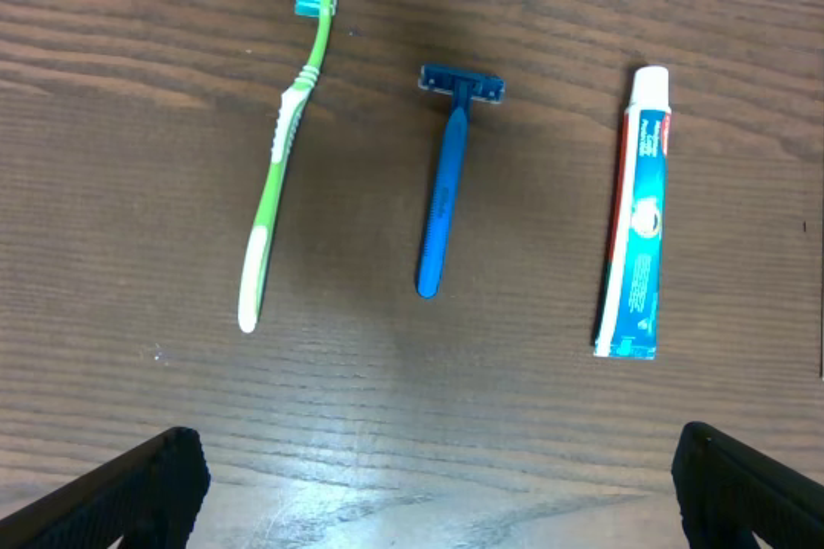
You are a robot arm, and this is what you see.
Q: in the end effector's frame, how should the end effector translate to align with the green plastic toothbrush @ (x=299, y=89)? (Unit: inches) left 2.4, then up 1.9
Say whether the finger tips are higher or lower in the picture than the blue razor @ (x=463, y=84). lower
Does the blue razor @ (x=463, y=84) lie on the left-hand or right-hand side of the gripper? right
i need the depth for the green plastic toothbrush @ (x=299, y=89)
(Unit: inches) 9.3
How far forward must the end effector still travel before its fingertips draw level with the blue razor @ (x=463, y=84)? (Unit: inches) 7.4
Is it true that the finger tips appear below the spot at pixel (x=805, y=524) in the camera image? no
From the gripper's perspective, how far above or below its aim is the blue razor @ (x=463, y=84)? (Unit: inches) up 2.0
